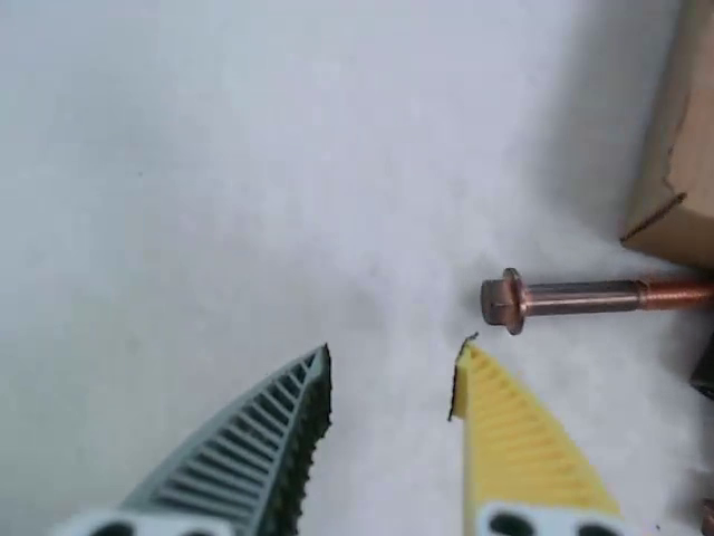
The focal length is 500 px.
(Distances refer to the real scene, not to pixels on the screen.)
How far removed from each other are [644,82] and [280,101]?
0.489ft

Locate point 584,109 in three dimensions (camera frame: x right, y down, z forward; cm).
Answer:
(9.2, -6.4, 20.5)

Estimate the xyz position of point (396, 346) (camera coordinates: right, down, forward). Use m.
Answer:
(0.015, 0.029, 0.185)

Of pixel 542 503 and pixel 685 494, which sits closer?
pixel 542 503

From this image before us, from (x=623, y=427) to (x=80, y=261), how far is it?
0.682 ft

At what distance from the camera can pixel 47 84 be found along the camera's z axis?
0.208 m

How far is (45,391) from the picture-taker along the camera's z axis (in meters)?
0.182

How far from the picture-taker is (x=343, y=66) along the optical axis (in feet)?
0.686

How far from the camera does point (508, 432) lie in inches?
3.87

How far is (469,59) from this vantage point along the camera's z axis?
21.0cm

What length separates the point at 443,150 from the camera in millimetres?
202

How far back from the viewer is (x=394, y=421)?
0.180 meters

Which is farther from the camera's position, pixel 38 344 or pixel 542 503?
pixel 38 344

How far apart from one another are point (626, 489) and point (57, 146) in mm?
248

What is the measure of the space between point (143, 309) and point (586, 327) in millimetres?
164

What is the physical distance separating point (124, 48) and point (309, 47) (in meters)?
0.077

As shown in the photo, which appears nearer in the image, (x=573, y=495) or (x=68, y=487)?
(x=573, y=495)

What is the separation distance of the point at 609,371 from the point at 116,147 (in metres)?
0.207

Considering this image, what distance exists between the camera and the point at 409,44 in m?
0.211

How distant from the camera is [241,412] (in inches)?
4.00

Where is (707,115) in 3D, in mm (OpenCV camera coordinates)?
(111, -48, 160)
